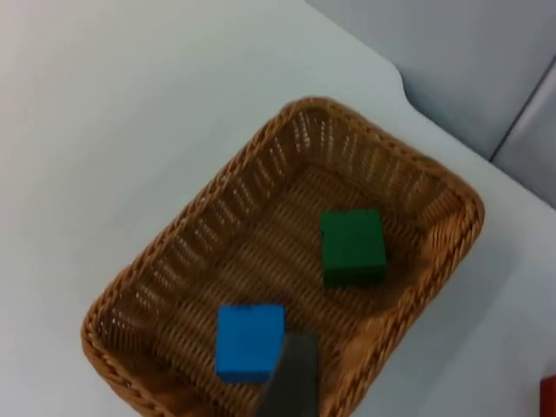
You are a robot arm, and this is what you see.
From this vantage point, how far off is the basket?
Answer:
Approximately 0.428 meters.
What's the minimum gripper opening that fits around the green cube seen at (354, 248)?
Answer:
0.049 meters or so.
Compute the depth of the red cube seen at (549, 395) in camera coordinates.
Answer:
It's 0.399 meters away.
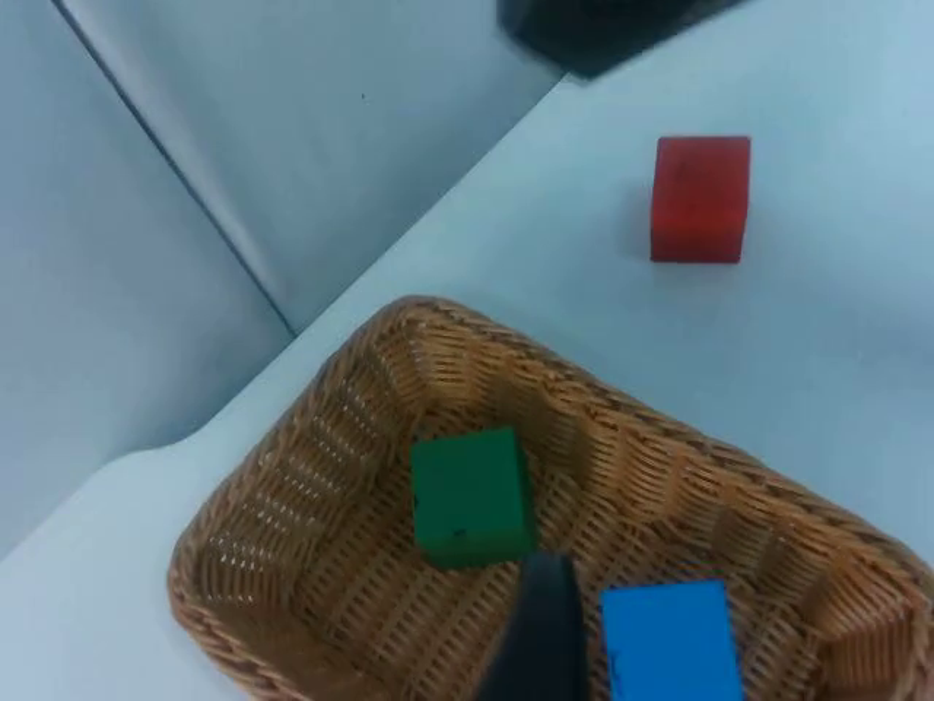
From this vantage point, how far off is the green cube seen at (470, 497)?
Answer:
Approximately 0.399 meters.
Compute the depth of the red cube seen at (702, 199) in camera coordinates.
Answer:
It's 0.467 meters away.
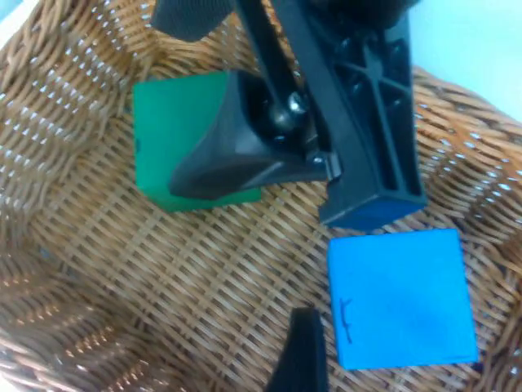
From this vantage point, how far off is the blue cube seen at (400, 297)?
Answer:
Approximately 0.189 meters.
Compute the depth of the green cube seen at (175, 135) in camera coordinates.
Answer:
It's 0.217 meters away.
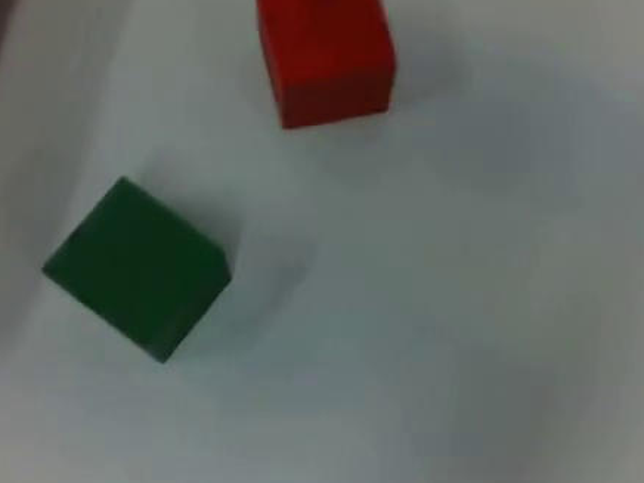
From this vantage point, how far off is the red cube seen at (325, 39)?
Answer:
Approximately 0.366 meters.
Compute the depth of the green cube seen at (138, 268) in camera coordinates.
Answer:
It's 0.345 meters away.
